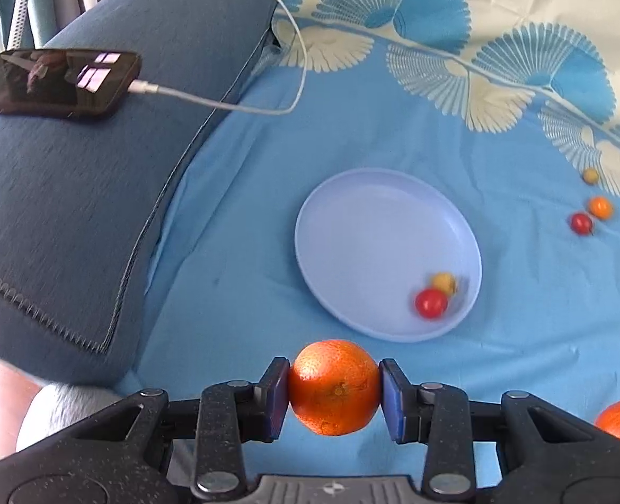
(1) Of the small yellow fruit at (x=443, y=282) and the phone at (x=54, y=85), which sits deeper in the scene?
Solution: small yellow fruit
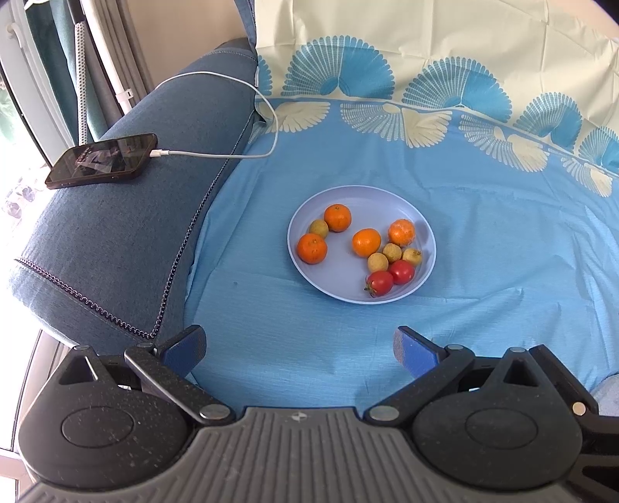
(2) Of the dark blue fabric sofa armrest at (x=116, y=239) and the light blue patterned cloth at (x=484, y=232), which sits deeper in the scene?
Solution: light blue patterned cloth
